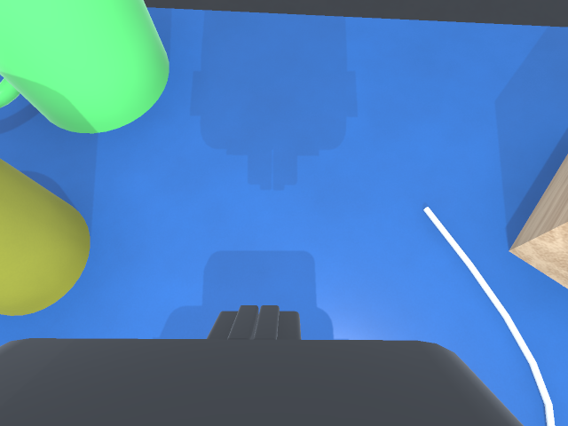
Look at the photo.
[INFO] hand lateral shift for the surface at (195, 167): Left by 4.6 centimeters
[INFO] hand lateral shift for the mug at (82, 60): Left by 9.2 centimeters
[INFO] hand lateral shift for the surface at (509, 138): Right by 13.9 centimeters
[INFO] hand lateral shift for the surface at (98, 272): Left by 9.3 centimeters
